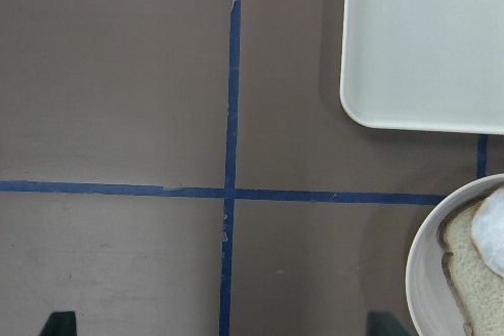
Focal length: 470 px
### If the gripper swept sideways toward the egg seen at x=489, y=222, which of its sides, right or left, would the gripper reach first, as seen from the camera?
left

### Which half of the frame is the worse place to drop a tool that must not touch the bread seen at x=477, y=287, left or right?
right

